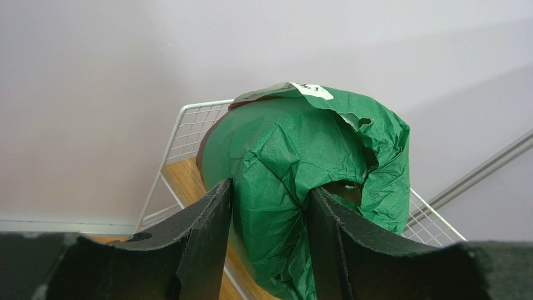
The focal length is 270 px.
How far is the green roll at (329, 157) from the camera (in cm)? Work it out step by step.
True span ≈ 10.4 cm
Opposite edges: (235, 229), (391, 110)
Span in pixels = √((391 - 235)² + (229 - 110)²) = 196 px
Depth = focal length × true span / span in pixels = 270 × 10.4 / 196 = 14.3 cm
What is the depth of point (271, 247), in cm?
13.1
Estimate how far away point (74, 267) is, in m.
0.03
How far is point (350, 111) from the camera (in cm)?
13.5
